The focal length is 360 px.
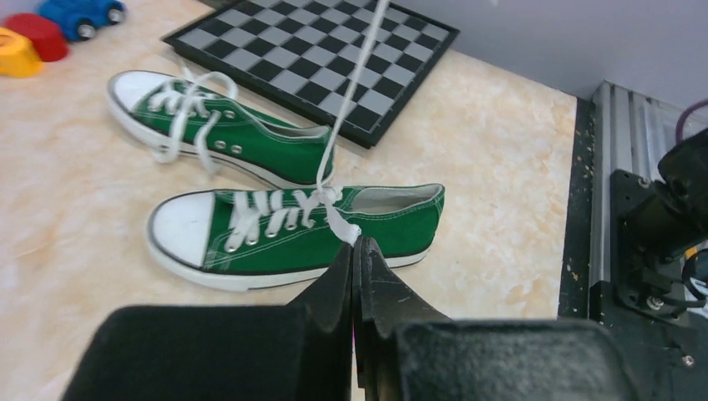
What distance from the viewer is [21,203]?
0.332 metres

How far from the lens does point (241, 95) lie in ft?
1.504

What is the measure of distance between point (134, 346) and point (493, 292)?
364 millimetres

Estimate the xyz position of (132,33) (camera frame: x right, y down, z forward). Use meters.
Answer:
(-0.316, -0.232, 0.496)

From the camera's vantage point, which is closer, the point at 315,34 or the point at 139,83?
the point at 139,83

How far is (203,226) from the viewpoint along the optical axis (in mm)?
301

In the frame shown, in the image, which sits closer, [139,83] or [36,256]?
[36,256]

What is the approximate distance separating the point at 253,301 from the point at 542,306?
0.276 m

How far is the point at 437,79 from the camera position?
541 mm

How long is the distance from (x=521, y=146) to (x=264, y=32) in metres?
0.389

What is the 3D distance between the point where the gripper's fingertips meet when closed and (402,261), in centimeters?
19.7

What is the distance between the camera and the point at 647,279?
0.366 m

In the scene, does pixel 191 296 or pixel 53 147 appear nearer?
pixel 191 296

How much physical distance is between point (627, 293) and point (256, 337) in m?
0.440

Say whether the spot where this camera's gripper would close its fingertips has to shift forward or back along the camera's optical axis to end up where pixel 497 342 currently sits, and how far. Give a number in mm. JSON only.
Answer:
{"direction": "back", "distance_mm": 117}

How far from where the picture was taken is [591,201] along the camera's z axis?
45.7cm

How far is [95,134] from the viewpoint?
39.0 centimetres

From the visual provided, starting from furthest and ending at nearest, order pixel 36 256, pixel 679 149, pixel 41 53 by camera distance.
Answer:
pixel 41 53 > pixel 679 149 > pixel 36 256

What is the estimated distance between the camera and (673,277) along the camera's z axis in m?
0.374

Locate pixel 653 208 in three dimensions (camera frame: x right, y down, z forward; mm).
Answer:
(306, 8, 372)

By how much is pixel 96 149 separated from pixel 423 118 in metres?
0.385

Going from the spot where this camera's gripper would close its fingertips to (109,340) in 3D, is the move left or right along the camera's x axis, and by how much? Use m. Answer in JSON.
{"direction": "left", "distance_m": 0.022}

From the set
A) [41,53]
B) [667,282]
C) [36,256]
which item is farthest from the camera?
[41,53]

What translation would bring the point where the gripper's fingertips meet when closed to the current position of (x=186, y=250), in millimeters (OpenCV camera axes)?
(-142, 21, 144)

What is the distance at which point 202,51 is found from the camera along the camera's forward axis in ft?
1.522

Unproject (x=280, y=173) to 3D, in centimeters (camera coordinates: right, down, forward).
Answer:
(-7.9, -2.7, 35.8)

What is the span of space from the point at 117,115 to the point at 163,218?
0.508 ft
